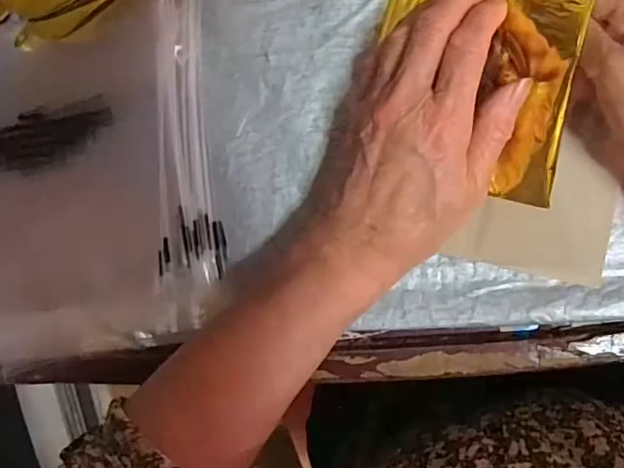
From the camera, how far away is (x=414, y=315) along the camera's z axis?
33.2 centimetres

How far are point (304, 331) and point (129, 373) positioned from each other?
0.132 meters

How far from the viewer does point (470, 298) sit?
12.91 inches

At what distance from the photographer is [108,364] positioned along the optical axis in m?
0.353

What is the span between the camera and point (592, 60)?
0.258 meters

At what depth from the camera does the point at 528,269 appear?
323 mm

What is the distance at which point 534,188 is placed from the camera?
0.301 metres

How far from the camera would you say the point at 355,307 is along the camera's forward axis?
304mm

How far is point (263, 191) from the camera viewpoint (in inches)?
13.68

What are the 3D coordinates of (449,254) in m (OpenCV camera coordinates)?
(0.080, 0.012, 0.332)

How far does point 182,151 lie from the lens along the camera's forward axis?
34.5 cm

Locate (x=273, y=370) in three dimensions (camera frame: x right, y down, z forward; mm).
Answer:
(-22, 69, 295)

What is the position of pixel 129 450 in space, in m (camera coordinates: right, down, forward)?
(-0.103, 0.109, 0.282)
